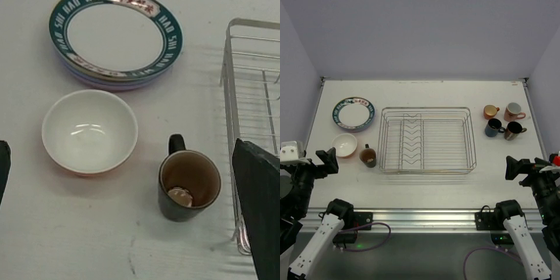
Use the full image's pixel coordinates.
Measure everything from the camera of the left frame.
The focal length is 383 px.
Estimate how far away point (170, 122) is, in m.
0.548
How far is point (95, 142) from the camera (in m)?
0.501
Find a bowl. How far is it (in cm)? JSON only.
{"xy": [89, 130], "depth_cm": 50.6}
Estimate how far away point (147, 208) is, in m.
0.475
